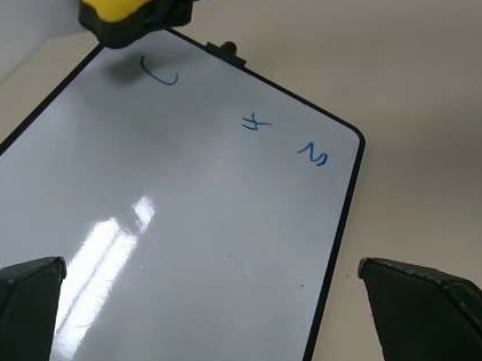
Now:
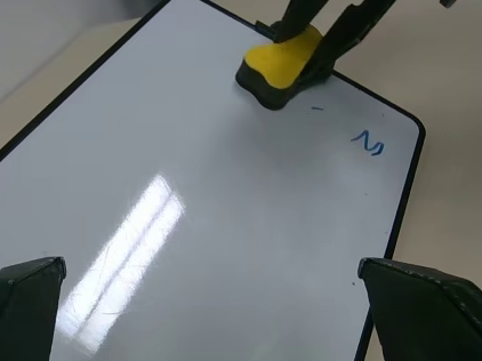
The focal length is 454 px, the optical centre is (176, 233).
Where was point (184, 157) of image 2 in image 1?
[143, 175]
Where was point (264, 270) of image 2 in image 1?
[220, 277]
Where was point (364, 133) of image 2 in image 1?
[310, 145]
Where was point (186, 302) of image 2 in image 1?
[150, 311]
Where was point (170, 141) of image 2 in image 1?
[130, 161]
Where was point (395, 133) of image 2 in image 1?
[337, 143]
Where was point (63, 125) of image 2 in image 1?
[28, 150]
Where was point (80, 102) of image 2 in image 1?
[43, 127]
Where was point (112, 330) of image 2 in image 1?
[83, 341]
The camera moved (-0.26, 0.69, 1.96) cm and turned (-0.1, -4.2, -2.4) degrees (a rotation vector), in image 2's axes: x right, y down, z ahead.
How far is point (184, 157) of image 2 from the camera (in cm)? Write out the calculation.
Match in image 1: (143, 175)
Lens distortion: small
Corrected for the turn = (143, 175) rotated by (0.1, 4.2, 2.4) degrees = (179, 174)
Disparity in y = 174 - 157 = 17 px
Pixels from centre = 174 - 233 = -59 px
Depth = (focal length * move down - pixels from centre * move ahead) / disparity = (454 * 0.69 - (-59) * 1.96) / 17 = (313.26 - (-115.64)) / 17 = 428.9 / 17 = 25.2 cm
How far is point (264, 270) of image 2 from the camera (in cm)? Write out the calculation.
Match in image 1: (220, 277)
Lens distortion: small
Corrected for the turn = (220, 277) rotated by (0.1, 4.2, 2.4) degrees = (252, 279)
Disparity in x = 252 - 264 = -12 px
Pixels from centre = 252 - 176 = 76 px
Depth = (focal length * move right - pixels from centre * move ahead) / disparity = (454 * (-0.26) - 76 * 1.96) / (-12) = (-118.04 - 148.96) / (-12) = -267 / (-12) = 22.2 cm
